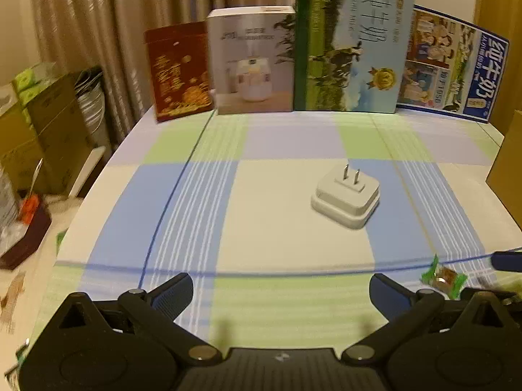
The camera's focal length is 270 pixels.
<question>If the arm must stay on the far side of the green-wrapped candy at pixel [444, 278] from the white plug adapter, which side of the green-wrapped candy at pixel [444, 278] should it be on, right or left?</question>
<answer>right</answer>
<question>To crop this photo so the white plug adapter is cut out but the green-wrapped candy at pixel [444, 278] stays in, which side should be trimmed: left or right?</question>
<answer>left</answer>
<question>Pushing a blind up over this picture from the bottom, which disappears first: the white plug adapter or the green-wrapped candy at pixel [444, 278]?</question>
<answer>the green-wrapped candy</answer>
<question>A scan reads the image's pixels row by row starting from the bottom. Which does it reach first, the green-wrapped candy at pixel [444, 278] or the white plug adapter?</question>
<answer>the green-wrapped candy</answer>
